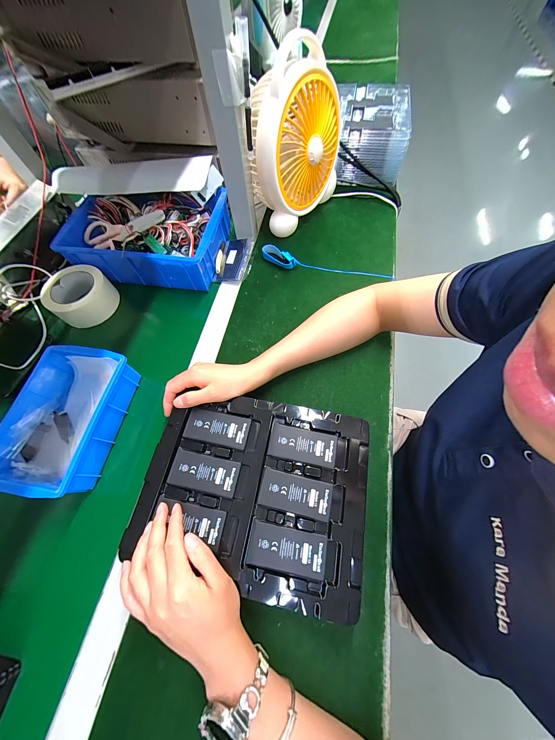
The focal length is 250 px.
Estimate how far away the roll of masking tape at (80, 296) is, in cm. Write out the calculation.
Endpoints: (55, 273), (104, 322)
True size: about 13.2 cm
Size in pixels = sqrt((104 - 55)^2 + (322 - 273)^2) = 69 px
Depth = focal length * true size / size in pixels = 250 * 13.2 / 69 = 47.8 cm
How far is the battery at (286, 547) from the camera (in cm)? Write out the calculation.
Endpoints: (248, 542), (325, 560)
True size: about 9.1 cm
Size in pixels = sqrt((325 - 248)^2 + (560 - 542)^2) = 79 px
Depth = focal length * true size / size in pixels = 250 * 9.1 / 79 = 28.8 cm
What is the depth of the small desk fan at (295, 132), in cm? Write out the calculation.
Endpoints: (295, 28), (291, 235)
True size: about 39.5 cm
Size in pixels = sqrt((295 - 291)^2 + (235 - 28)^2) = 207 px
Depth = focal length * true size / size in pixels = 250 * 39.5 / 207 = 47.7 cm
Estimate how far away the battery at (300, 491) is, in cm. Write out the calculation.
Endpoints: (260, 485), (331, 504)
True size: about 9.1 cm
Size in pixels = sqrt((331 - 260)^2 + (504 - 485)^2) = 73 px
Depth = focal length * true size / size in pixels = 250 * 9.1 / 73 = 31.2 cm
